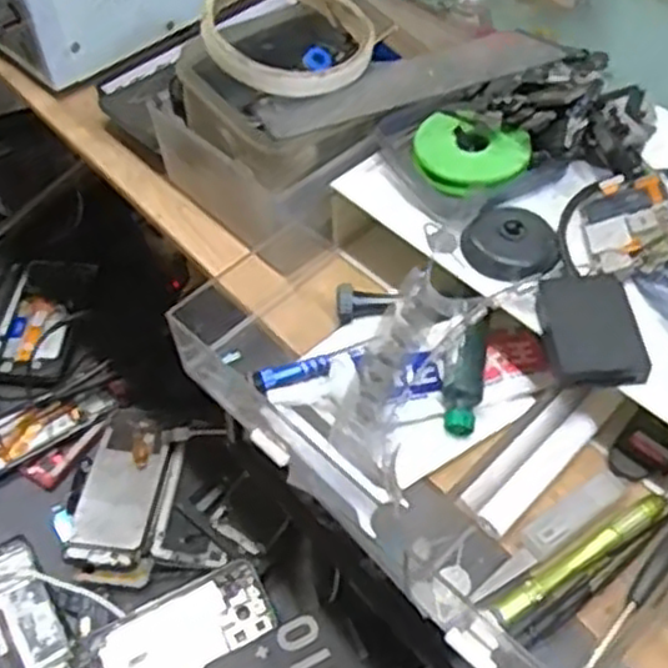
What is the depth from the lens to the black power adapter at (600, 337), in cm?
35.3
